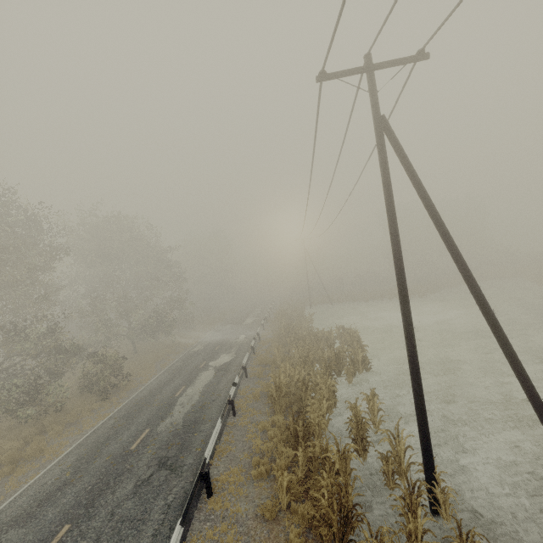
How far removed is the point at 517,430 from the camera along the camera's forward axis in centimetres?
1009

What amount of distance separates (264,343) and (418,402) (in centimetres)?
2082

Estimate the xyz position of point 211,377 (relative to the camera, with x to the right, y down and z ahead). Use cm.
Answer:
(-424, 754, 1923)

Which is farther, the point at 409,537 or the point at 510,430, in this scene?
the point at 510,430

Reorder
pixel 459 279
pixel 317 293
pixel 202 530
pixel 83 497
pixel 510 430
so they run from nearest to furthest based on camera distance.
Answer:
1. pixel 202 530
2. pixel 83 497
3. pixel 510 430
4. pixel 459 279
5. pixel 317 293

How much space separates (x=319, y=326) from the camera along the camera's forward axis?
112 ft

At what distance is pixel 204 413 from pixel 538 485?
42.4 feet

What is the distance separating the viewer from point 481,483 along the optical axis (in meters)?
8.12

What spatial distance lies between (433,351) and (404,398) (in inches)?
295

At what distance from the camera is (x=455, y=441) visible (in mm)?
10008

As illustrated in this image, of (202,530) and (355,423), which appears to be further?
(355,423)

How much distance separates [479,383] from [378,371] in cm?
520

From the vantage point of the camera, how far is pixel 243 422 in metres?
12.8

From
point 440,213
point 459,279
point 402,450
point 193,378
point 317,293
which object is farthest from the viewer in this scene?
point 317,293

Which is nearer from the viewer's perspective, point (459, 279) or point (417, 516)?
point (417, 516)

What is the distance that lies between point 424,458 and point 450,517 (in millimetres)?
1365

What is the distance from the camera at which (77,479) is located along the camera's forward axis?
10.4 meters

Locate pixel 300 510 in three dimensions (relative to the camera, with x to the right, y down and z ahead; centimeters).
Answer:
(81, 663, 754)

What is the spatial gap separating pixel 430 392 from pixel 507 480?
5.82m

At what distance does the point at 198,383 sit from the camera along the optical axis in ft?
61.1

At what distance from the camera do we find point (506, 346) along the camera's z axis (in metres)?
7.08
